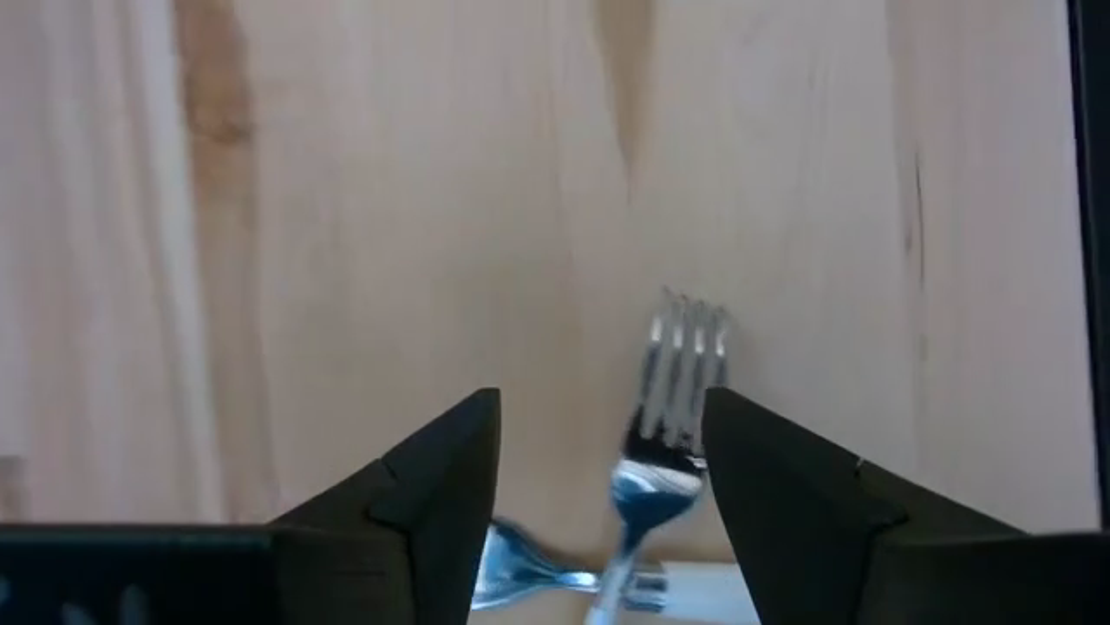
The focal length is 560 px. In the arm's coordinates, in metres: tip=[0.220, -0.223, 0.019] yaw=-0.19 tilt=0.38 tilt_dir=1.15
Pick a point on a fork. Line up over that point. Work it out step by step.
Fork: at (656, 480)
Where the gripper would land: (590, 397)
Gap right in the image: about 0.013 m
Gap up in the image: about -0.017 m
Image right, in the arm's axes = (cos(yaw), sin(yaw)) = (cos(-0.19), sin(-0.19)) = (0.982, -0.189)
Image up, in the arm's axes = (-sin(yaw), cos(yaw)) = (0.189, 0.982)
Move = gap right * image right + gap up * image up = 0.013 * (0.982, -0.189) + (-0.017) * (0.189, 0.982) = (0.010, -0.019) m
New position = tip + move = (0.220, -0.223) + (0.010, -0.019) = (0.230, -0.242) m
Distance to move = sqrt(0.010^2 + (-0.019)^2) = 0.021 m
Already lined up (within 0.02 m)? 0.021 >= 0.02, so no
